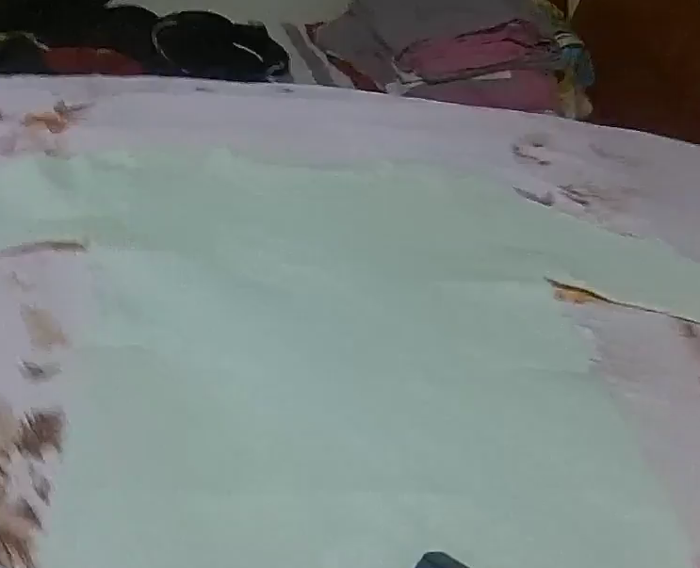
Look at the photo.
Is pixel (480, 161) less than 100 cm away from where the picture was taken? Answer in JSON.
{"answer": true}

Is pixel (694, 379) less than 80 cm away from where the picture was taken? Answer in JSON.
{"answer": true}

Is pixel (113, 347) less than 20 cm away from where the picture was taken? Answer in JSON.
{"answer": false}

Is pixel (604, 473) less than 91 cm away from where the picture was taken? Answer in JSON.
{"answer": true}

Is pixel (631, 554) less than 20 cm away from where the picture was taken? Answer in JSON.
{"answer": false}

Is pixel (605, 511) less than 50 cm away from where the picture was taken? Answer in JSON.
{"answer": true}

